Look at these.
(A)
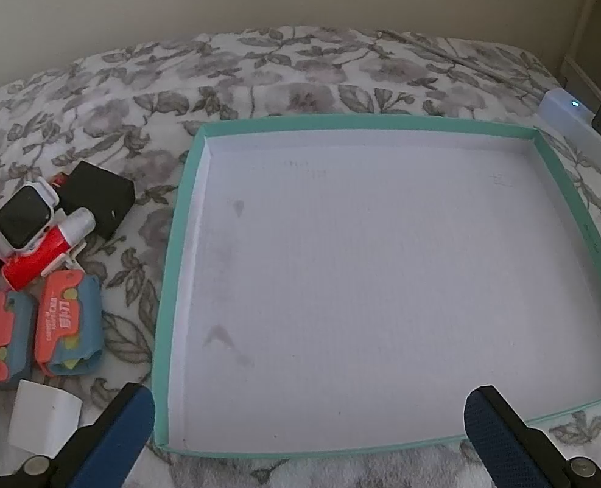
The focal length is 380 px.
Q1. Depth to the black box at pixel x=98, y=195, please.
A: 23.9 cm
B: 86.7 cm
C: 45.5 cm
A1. A

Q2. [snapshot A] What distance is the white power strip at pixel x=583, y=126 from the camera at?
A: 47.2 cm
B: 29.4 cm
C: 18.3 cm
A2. B

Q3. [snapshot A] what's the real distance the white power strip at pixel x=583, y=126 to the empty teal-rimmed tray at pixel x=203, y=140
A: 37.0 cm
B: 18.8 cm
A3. A

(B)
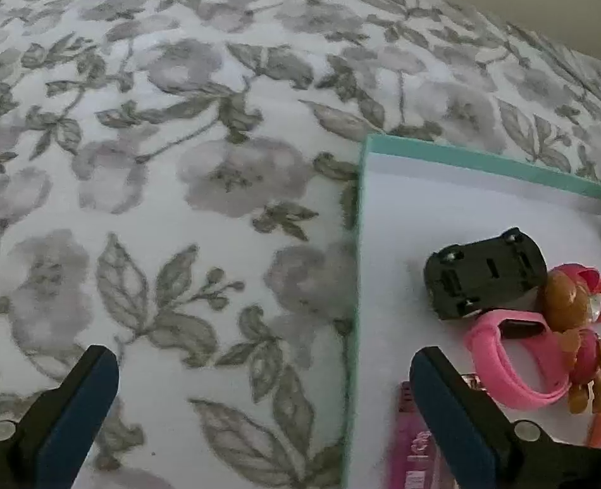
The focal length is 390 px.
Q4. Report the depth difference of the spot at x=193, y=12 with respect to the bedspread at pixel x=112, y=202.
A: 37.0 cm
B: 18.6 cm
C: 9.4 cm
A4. C

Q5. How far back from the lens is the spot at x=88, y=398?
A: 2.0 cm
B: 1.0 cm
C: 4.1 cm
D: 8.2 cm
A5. D

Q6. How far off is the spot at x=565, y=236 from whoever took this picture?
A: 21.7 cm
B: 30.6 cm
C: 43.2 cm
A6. A

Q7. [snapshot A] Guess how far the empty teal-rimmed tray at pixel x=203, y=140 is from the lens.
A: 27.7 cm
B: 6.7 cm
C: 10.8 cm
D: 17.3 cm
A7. A

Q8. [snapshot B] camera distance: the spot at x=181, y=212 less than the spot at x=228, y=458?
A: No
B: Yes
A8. A

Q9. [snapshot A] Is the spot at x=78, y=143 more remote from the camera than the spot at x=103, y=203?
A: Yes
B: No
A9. A

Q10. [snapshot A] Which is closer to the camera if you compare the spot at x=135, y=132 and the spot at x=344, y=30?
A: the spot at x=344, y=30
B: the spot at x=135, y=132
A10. B

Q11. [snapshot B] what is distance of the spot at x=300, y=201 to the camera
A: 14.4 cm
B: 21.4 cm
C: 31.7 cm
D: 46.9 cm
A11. B

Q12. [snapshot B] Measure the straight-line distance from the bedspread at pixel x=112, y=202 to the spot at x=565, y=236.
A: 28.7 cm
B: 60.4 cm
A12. A

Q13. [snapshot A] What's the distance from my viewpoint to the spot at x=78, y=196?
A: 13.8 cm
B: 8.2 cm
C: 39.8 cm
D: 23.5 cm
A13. D

